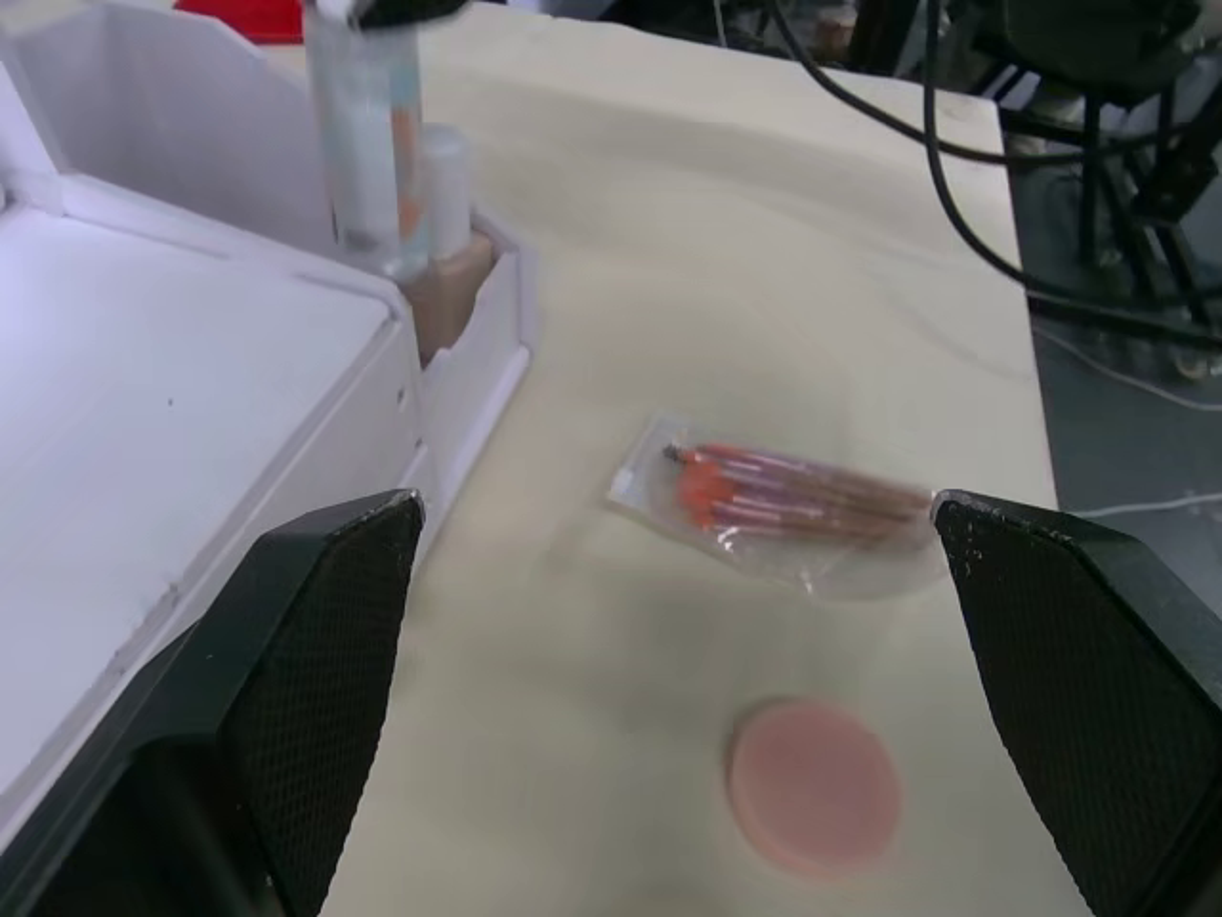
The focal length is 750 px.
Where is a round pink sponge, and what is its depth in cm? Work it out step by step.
Location: (812, 778)
Edges: (814, 702), (814, 874)
Apparent size = 874 − 702 = 172 px
Physical size ≈ 5.5 cm
Depth = focal length × physical size / apparent size = 750 × 5.5 / 172 = 24.0 cm
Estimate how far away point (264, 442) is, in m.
0.185
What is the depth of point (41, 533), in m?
0.163
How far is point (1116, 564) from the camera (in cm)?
6.9
